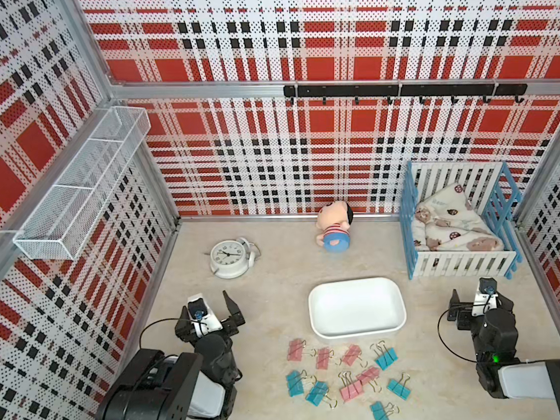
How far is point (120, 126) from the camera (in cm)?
92.6
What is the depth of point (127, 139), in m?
0.813
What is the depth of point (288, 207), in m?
1.284
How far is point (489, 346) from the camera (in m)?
0.733
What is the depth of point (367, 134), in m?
1.055
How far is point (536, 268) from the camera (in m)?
1.161
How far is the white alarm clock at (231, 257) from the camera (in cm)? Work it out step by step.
Edges: (214, 274), (248, 240)
Physical size ≈ 14.3 cm
Size in pixels = √((248 - 214)² + (274 - 240)²) = 48 px
Focal length ≈ 370 px
Distance = focal length · physical size / size in pixels = 370 · 14.3 / 48 = 110.2 cm
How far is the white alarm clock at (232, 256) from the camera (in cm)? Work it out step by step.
Edges: (217, 241), (246, 271)
Physical size ≈ 12.6 cm
Size in pixels = √((246 - 217)² + (271 - 241)²) = 42 px
Distance = focal length · physical size / size in pixels = 370 · 12.6 / 42 = 111.0 cm
